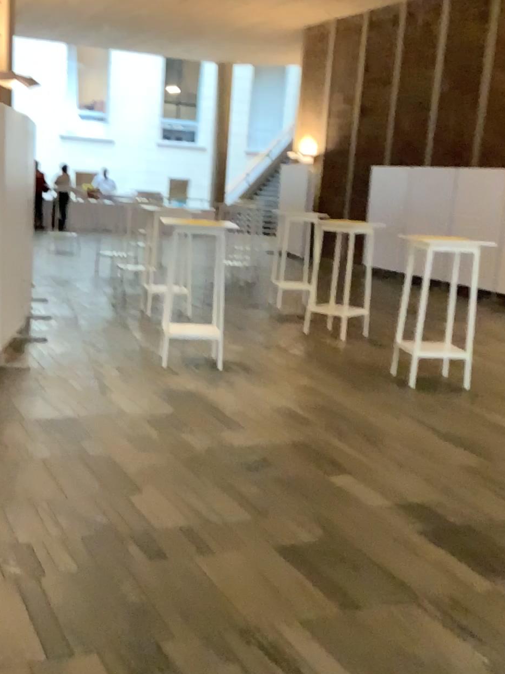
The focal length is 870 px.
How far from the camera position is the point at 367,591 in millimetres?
3397

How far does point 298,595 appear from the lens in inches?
131

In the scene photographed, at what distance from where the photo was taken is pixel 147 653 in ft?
9.24

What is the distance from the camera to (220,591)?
3.30m

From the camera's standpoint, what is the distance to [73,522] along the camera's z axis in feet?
12.6

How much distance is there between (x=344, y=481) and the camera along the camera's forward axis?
468 centimetres

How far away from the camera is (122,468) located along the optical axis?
4.59 metres

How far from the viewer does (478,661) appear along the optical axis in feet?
9.60

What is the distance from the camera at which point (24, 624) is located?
292cm
